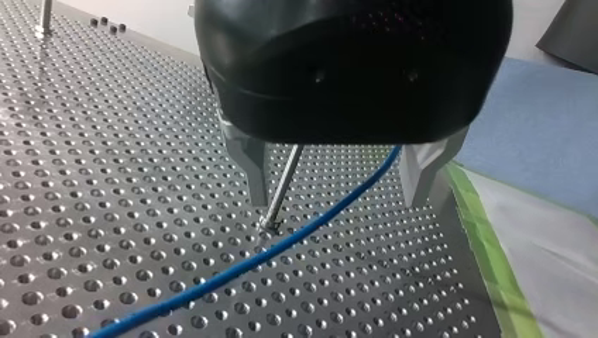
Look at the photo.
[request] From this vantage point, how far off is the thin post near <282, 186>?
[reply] 32.6cm.
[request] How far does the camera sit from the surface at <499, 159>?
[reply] 87.4cm.
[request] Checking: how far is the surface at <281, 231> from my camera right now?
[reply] 34.1cm.
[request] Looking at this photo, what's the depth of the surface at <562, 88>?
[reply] 103.4cm.
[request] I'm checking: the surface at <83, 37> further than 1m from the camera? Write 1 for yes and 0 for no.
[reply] 0
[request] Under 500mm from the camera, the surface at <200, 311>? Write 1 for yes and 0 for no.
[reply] 1
